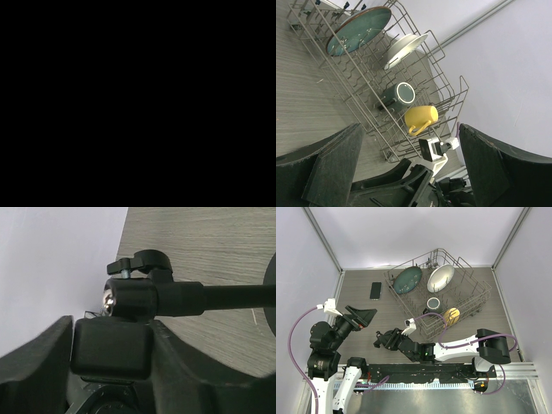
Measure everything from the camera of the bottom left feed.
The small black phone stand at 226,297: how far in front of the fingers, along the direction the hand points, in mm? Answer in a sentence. Along where the gripper points, the separation between its tips and the small black phone stand at 226,297 is 31 mm.
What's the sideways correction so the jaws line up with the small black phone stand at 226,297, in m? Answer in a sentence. For the fingers to line up with the small black phone stand at 226,297, the hand should shift 0.075 m right.
